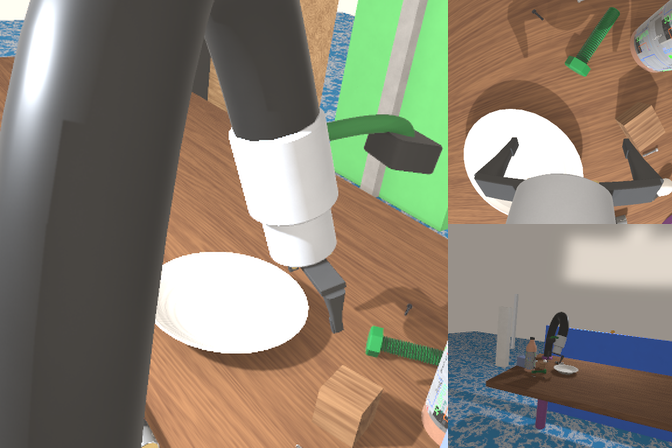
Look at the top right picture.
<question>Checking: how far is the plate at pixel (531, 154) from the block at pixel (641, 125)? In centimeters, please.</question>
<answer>13.9</answer>
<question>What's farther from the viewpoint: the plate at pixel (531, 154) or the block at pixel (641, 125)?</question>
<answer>plate</answer>
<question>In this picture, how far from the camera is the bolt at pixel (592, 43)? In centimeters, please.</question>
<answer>16.4</answer>
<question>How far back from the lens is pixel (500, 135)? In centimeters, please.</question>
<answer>20.2</answer>
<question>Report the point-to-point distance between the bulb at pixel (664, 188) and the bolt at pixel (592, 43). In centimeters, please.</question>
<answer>21.7</answer>
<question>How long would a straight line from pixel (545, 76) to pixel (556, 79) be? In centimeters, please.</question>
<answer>1.4</answer>
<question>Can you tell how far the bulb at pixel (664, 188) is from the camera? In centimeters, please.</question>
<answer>17.8</answer>
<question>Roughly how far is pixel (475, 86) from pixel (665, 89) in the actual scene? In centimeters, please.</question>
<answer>25.7</answer>
